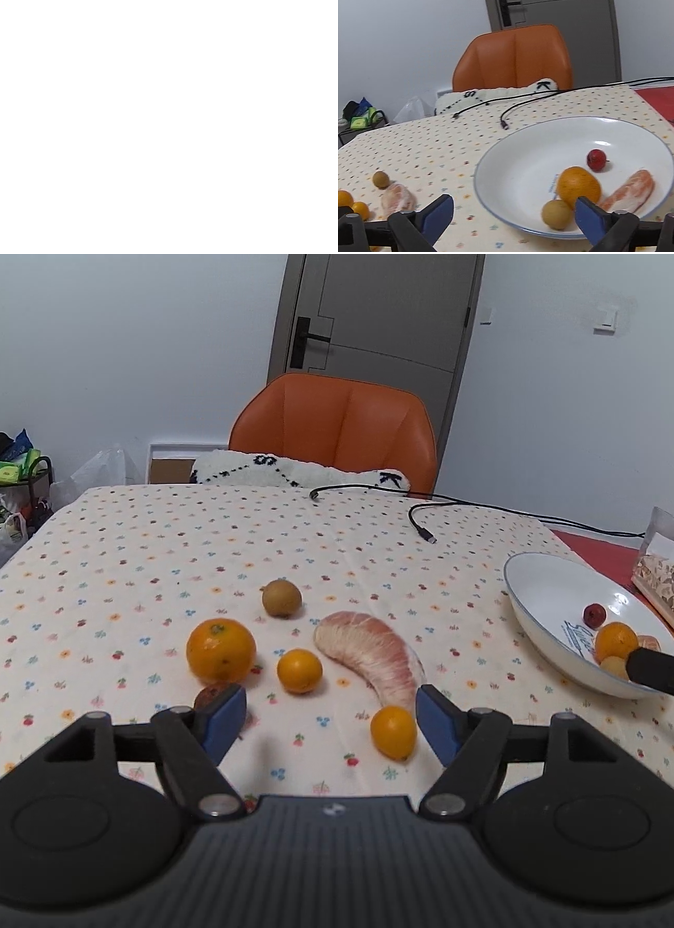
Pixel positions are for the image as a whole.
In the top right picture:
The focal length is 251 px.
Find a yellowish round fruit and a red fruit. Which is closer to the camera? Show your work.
Yellowish round fruit: at (557, 214), depth ≈ 20.0 cm
Red fruit: at (596, 159), depth ≈ 26.8 cm
Comparison: 20.0 < 26.8
Closer to the camera: yellowish round fruit
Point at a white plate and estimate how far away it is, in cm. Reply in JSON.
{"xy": [492, 159], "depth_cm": 29.0}
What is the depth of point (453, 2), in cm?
152.4
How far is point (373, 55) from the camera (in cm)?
167.1
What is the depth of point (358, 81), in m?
1.760
